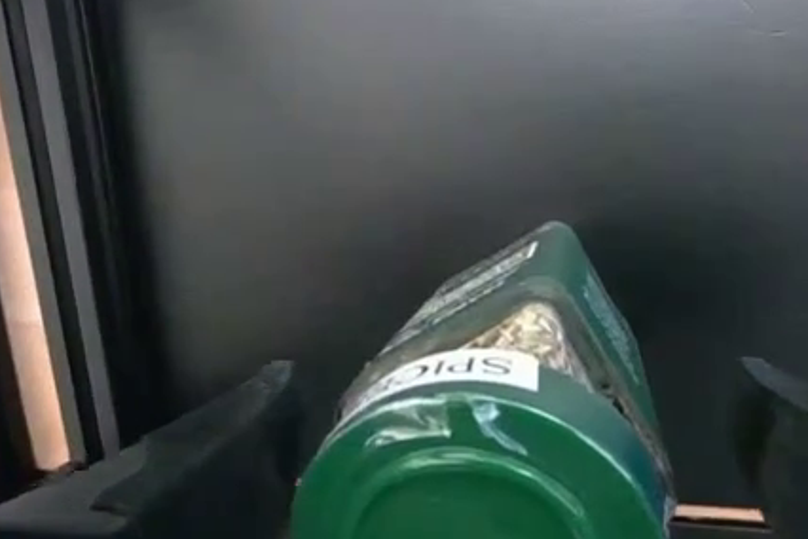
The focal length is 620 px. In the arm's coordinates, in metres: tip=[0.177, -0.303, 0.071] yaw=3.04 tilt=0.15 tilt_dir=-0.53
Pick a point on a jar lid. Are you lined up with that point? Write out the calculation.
Jar lid: at (480, 505)
Going straight down, the gripper lands at: (515, 395)
Offset right in the image ~ -0.002 m
Offset up in the image ~ 0.007 m, ignoring height (the point only appears below the landing spot because of the viewpoint)
Image right, in the arm's axes = (cos(yaw), sin(yaw)) = (cos(3.04), sin(3.04)) = (-0.995, 0.101)
Image up, in the arm's axes = (-sin(yaw), cos(yaw)) = (-0.101, -0.995)
Move = offset right * image right + offset up * image up = -0.002 * (-0.995, 0.101) + 0.007 * (-0.101, -0.995) = (0.001, -0.007) m
New position = tip + move = (0.177, -0.303) + (0.001, -0.007) = (0.178, -0.310) m
Distance to move = sqrt(0.001**2 + (-0.007)**2) = 0.007 m
Lined up (within 0.02 m)? 0.007 < 0.02, so yes
